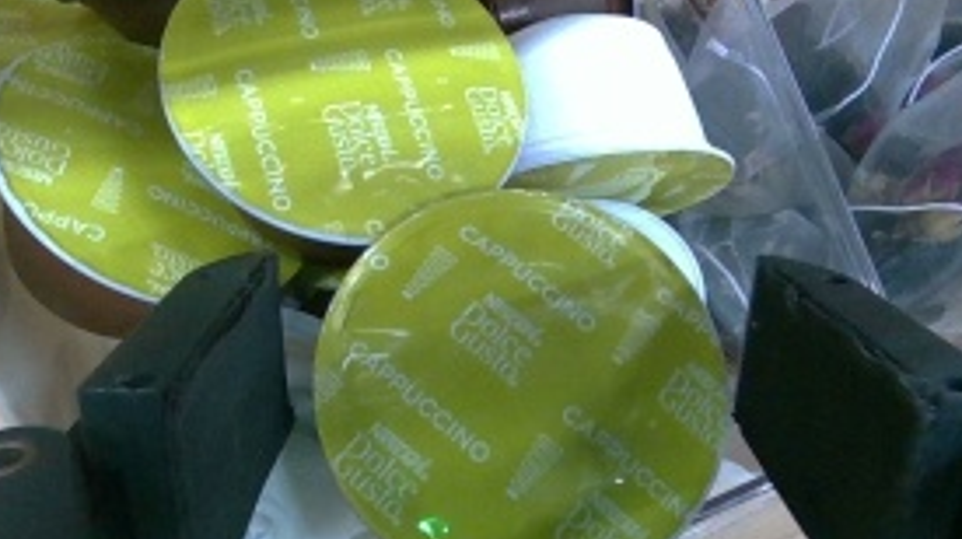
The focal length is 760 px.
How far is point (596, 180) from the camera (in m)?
0.124
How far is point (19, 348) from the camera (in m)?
0.126
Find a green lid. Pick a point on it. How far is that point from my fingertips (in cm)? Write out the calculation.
Where the fingertips would meet: at (533, 332), depth: about 11.2 cm
Green lid: at (522, 369), depth: about 9.7 cm
Ahead = object depth - fingertip depth = 9.7 - 11.2 = -1.5 cm
Right of the fingertips: about -0.3 cm
Down from the fingertips: about 0.4 cm
Straight-line distance = sqrt(ahead^2 + right^2 + down^2) = sqrt((-1.5)^2 + (-0.3)^2 + 0.4^2) = 1.6 cm
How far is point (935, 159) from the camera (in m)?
0.148
